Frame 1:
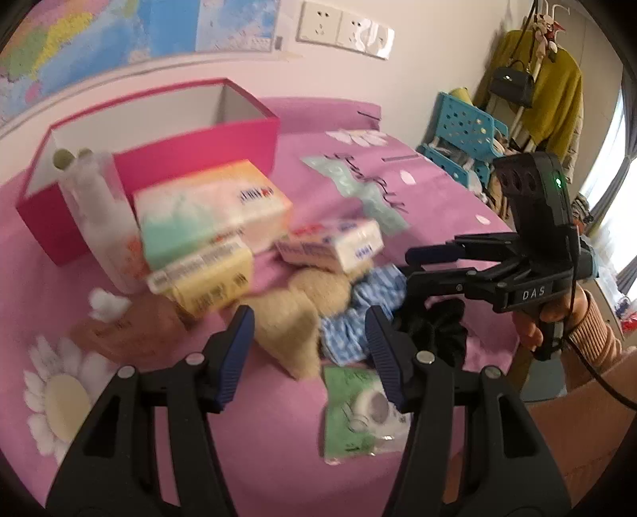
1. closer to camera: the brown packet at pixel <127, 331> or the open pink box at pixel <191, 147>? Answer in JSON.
{"estimate": "brown packet"}
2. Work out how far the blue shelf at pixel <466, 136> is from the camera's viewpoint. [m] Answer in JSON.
{"estimate_m": 0.630}
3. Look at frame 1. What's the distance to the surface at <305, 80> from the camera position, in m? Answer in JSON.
{"estimate_m": 0.396}
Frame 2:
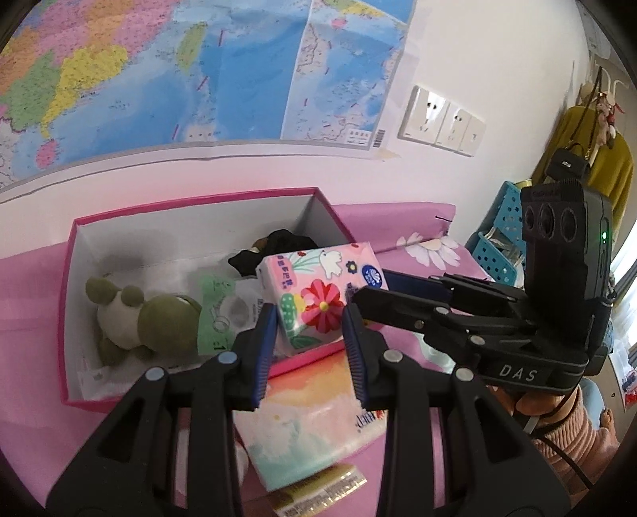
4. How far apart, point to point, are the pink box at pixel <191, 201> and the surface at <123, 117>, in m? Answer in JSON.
{"estimate_m": 0.117}
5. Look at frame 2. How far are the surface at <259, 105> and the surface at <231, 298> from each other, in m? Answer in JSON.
{"estimate_m": 0.190}
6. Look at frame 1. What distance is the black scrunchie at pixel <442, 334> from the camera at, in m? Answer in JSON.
{"estimate_m": 0.159}
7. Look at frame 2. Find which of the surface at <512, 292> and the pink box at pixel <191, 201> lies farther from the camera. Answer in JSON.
{"estimate": "pink box at pixel <191, 201>"}
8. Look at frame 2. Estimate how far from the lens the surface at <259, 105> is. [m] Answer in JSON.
{"estimate_m": 0.215}
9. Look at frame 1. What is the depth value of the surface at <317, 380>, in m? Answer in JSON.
{"estimate_m": 0.160}
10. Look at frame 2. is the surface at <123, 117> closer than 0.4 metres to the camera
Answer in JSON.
{"estimate": true}
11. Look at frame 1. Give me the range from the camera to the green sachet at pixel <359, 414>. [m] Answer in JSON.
{"estimate_m": 0.137}
